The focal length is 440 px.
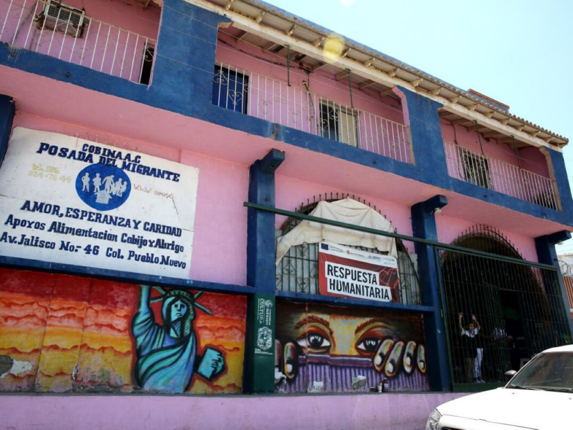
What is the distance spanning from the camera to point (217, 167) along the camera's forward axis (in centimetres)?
802

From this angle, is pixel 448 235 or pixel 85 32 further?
pixel 448 235

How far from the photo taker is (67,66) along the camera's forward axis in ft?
20.5

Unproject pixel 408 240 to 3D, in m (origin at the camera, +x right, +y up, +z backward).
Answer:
(2.65, -0.55, -9.54)

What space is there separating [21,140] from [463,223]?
948cm

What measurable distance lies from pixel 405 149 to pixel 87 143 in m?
6.68

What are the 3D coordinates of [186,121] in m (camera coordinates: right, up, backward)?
(-1.61, 1.50, -7.01)

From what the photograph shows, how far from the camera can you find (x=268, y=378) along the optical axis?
6918 millimetres

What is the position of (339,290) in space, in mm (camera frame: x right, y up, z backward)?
(1007, -1433, -8352)

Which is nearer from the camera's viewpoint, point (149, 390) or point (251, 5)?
point (149, 390)

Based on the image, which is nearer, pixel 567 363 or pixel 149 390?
pixel 567 363

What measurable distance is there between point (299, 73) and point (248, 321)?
5.64m

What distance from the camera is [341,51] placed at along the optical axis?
29.0 feet

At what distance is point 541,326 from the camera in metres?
11.1

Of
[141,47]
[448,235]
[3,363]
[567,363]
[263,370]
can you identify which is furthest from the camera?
[448,235]

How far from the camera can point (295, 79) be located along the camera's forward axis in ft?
31.9

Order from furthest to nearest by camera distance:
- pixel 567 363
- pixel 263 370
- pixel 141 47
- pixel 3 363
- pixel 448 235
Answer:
1. pixel 448 235
2. pixel 141 47
3. pixel 263 370
4. pixel 3 363
5. pixel 567 363

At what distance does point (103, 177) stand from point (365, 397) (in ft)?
18.3

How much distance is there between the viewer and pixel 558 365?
443 cm

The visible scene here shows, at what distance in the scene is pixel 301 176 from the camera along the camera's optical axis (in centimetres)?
875

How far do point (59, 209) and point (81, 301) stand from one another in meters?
1.39

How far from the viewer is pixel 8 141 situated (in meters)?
6.48

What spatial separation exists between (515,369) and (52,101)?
12144mm
